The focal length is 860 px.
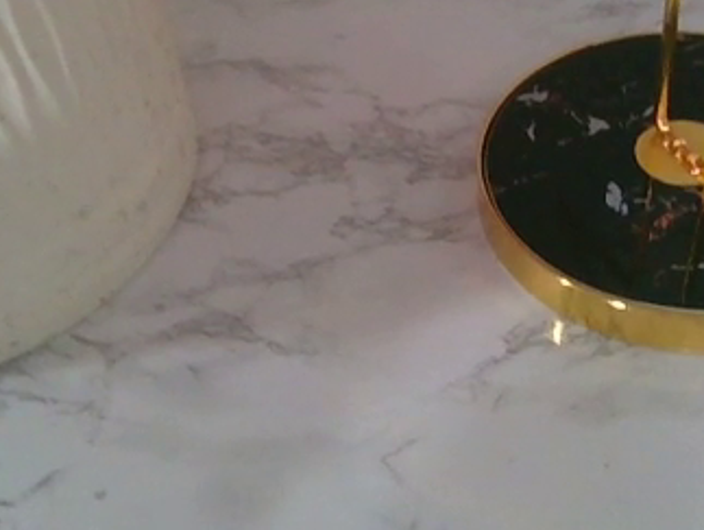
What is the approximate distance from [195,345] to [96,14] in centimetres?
12.6

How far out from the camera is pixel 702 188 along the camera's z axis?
1.024ft

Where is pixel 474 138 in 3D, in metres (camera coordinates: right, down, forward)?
(0.053, -0.056, 0.377)

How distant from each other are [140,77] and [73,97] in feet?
0.147

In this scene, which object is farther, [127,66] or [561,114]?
[561,114]

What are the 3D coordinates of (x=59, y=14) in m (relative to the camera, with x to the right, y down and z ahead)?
(-0.091, -0.078, 0.261)

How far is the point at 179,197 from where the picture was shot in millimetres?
368

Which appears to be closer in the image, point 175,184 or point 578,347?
point 578,347

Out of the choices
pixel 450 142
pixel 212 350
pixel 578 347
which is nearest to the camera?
pixel 578 347

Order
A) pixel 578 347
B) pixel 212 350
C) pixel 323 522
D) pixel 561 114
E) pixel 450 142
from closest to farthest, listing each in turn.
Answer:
pixel 323 522 < pixel 578 347 < pixel 212 350 < pixel 561 114 < pixel 450 142

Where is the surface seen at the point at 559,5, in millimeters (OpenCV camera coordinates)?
(104, -131, 430)

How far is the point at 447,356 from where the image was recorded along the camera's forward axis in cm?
30.7

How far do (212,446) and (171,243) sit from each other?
10.2 centimetres

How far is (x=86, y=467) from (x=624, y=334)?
0.192 metres

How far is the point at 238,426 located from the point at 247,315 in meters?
0.048

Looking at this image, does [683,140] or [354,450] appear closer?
[354,450]

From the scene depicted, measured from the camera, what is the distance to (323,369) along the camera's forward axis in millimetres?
311

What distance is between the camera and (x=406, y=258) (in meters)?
0.339

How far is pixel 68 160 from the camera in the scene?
0.289m

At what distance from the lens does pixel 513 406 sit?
0.290m

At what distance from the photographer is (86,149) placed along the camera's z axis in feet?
0.970

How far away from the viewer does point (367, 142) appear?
38.6 centimetres

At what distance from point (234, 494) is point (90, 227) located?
111 millimetres
